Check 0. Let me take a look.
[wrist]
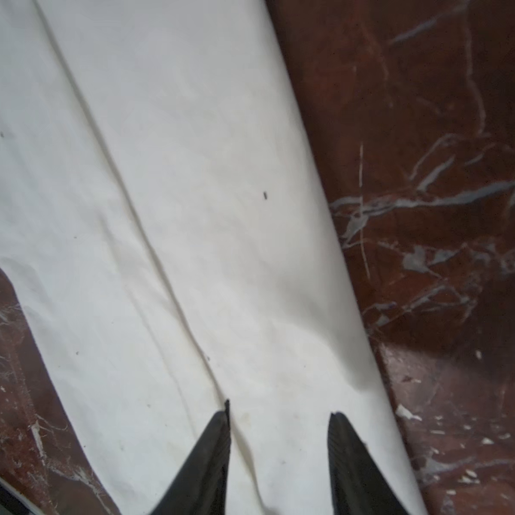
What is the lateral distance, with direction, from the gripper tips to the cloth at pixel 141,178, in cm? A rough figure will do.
Compared with the fingertips, the cloth at pixel 141,178 sits off to the side by 5 centimetres to the left.
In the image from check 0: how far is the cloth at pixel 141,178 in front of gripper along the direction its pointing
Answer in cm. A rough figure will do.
The forward distance from the fingertips along the gripper's axis to the cloth at pixel 141,178 is 6 centimetres.
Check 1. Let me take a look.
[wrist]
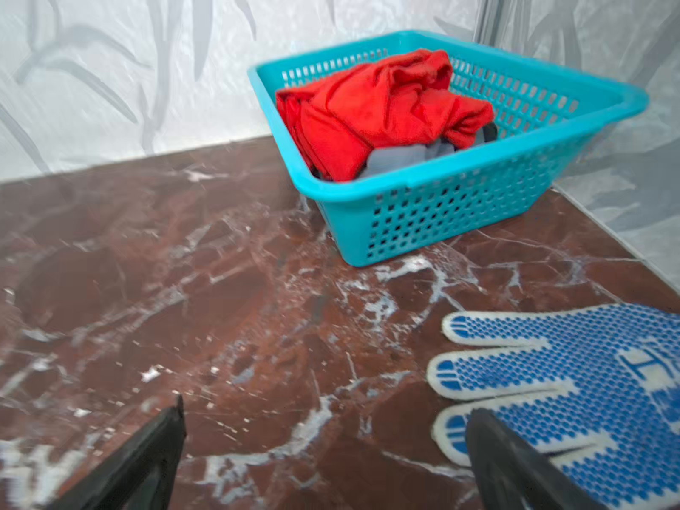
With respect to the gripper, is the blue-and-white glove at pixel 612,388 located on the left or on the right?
To grasp the blue-and-white glove at pixel 612,388, the jaws have to slide right.
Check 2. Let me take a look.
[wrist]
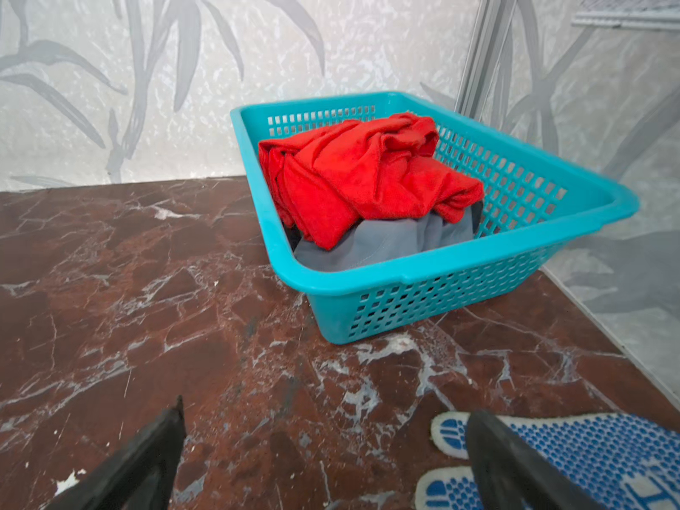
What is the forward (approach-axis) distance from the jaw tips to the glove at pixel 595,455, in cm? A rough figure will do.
Looking down the gripper's axis, the fingertips are behind the glove at pixel 595,455 by 4 centimetres.
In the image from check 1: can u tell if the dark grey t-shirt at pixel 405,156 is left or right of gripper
With the gripper as reference, the dark grey t-shirt at pixel 405,156 sits to the right.
